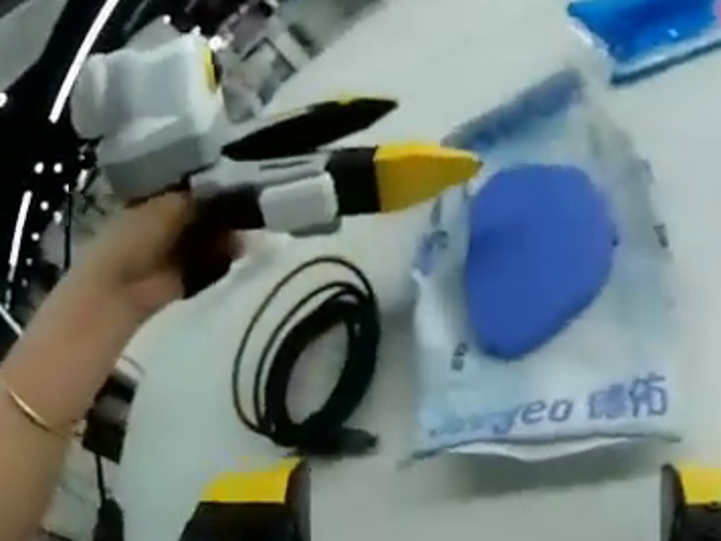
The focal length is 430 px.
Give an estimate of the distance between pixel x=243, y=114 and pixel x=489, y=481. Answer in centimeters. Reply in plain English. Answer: Best guess: 292.2 cm.
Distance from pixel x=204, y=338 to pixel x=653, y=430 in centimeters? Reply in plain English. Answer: Roughly 41.9 cm.
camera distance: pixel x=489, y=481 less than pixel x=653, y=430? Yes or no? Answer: No
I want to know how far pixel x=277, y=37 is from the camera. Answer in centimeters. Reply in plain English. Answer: Depth: 326.4 cm.
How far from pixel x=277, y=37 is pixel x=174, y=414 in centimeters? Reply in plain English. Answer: Looks like 360.7 cm.
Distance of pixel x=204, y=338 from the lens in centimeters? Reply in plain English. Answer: Depth: 43.3 cm.
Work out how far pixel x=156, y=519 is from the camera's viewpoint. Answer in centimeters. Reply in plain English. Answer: I'd say 33.0 cm.
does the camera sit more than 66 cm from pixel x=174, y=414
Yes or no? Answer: No
